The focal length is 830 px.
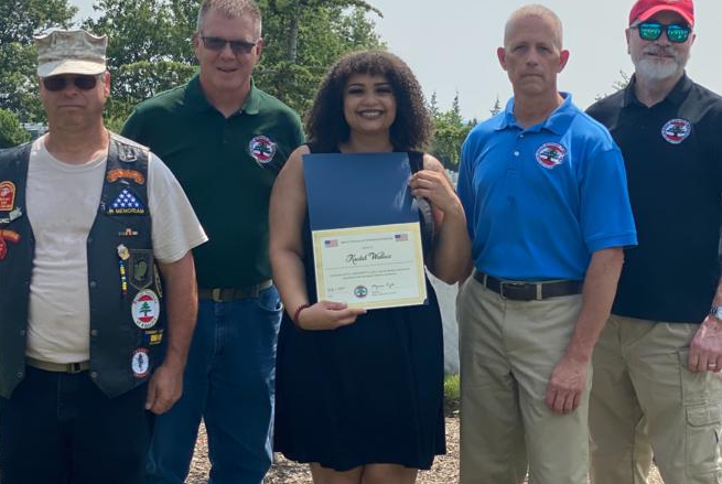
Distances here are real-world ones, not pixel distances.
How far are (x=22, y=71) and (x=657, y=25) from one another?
52.4 m

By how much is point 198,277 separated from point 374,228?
953mm

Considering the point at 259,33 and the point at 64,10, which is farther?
the point at 64,10

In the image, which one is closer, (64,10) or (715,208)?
(715,208)

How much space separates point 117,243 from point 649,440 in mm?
2401

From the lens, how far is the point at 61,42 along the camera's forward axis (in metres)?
2.88

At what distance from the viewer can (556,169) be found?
10.1ft

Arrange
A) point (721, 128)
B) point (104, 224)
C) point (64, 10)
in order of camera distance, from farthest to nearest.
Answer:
point (64, 10), point (721, 128), point (104, 224)

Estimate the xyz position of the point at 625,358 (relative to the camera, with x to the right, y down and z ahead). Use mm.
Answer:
(1152, 509, 3573)

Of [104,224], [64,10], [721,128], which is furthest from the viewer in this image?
[64,10]

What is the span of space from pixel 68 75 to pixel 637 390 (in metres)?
2.60

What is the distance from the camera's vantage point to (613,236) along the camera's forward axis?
2995 mm

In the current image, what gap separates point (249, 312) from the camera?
364 cm

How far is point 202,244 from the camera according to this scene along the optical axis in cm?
334

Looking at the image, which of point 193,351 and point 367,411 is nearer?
point 367,411

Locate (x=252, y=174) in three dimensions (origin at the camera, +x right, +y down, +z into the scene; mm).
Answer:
(-470, -293, 3608)

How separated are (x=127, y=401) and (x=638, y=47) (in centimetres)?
251

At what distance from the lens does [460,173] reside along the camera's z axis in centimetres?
347

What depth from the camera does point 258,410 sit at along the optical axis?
3.72 m

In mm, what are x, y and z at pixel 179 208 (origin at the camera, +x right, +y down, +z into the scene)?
(-661, -120, 3026)

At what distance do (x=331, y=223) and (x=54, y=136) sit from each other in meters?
1.01

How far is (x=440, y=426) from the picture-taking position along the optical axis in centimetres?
317

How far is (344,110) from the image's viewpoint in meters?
3.11
